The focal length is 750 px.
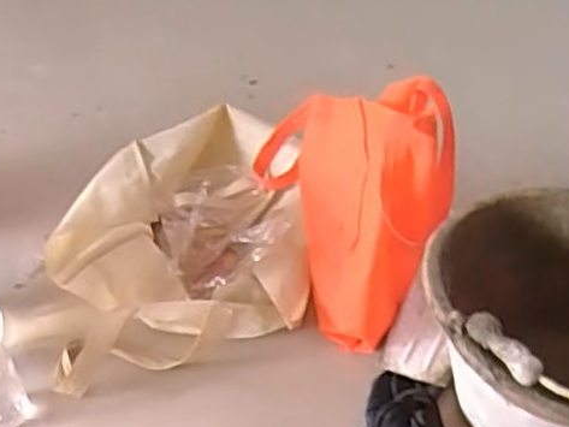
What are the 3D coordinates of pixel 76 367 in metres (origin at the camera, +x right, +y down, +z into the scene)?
(-0.241, 0.180, 0.884)

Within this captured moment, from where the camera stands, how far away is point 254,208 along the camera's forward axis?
3.385 feet

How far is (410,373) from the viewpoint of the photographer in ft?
2.718

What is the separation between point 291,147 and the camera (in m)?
1.040

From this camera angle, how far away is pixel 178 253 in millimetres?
953

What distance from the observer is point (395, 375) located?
2.708ft

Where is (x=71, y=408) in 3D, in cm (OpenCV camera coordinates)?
(-24.3, 22.4, 86.7)

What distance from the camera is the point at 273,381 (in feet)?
2.827

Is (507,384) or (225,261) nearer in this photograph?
(507,384)

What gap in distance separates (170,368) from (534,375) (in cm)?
46.3

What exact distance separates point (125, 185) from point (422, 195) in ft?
1.440

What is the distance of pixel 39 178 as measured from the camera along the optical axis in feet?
3.905

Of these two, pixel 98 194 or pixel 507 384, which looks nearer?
pixel 507 384

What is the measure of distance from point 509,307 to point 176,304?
393mm

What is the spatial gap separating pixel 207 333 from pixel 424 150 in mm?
344

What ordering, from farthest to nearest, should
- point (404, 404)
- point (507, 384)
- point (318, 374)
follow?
point (318, 374), point (404, 404), point (507, 384)

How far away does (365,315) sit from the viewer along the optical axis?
84.3 centimetres

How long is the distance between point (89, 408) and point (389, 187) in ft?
1.394

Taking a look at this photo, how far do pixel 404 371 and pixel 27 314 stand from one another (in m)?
0.501

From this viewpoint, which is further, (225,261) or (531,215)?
(225,261)

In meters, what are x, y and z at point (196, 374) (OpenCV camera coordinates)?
(-0.104, 0.193, 0.890)

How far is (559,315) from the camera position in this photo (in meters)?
0.842

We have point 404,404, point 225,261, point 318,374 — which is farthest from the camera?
point 225,261
